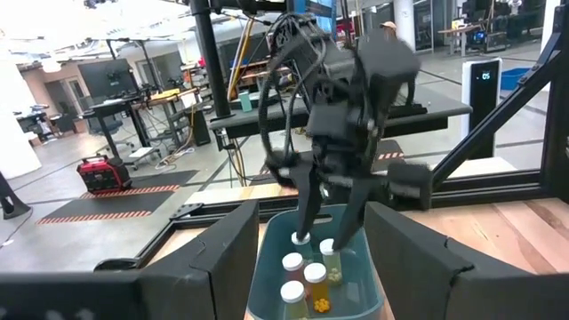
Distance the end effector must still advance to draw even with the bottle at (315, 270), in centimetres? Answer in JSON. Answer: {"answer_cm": 19}
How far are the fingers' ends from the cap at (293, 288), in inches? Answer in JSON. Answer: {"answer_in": 10}
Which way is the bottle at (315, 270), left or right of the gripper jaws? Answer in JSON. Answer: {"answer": "right"}
